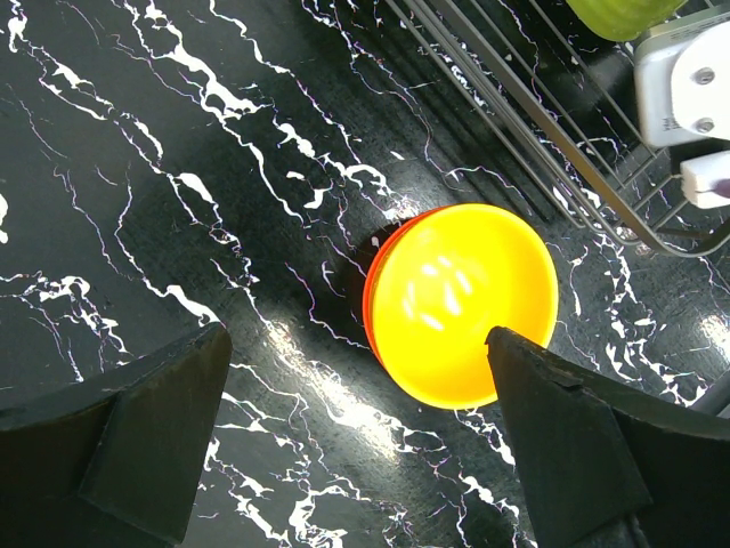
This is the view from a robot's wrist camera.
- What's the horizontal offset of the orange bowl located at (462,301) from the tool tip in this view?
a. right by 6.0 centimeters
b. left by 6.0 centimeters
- a
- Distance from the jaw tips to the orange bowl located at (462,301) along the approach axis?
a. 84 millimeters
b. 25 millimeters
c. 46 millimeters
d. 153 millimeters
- a
